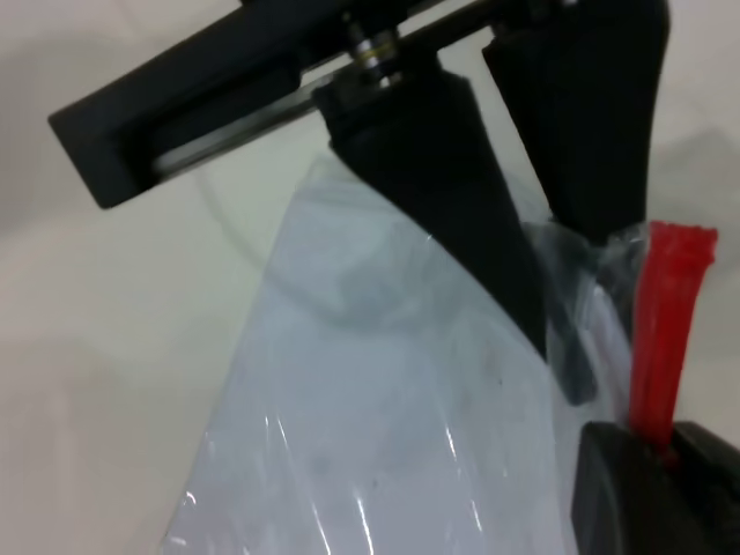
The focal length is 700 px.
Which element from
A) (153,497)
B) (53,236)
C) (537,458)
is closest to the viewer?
(537,458)

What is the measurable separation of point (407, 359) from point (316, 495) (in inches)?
2.46

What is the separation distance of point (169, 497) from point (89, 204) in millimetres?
149

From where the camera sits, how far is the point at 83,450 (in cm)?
30.6

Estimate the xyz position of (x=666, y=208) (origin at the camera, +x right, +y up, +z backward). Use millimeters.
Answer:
(111, 27, -261)

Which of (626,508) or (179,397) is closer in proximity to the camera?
(626,508)

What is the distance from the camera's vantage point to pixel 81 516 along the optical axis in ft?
0.975

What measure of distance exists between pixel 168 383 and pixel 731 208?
9.12 inches

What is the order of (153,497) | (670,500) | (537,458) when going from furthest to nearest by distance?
(153,497), (537,458), (670,500)

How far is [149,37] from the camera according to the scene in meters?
0.367

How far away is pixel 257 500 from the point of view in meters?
0.276

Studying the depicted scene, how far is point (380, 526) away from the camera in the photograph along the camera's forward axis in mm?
259

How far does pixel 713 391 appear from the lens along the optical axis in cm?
23.9

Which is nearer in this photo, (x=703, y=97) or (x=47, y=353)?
(x=703, y=97)

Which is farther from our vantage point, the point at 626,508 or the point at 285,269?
the point at 285,269

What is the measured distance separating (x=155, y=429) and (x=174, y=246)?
0.082m

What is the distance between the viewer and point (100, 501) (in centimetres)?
29.7

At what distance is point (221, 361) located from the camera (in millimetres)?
298

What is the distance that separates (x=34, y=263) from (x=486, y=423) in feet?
0.760

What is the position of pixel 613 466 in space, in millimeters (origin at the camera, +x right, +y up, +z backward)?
(38, -28, -109)

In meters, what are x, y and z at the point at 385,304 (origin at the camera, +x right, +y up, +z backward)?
(0.009, -0.009, -0.282)

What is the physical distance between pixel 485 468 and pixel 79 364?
0.613 ft

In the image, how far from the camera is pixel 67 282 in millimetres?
336
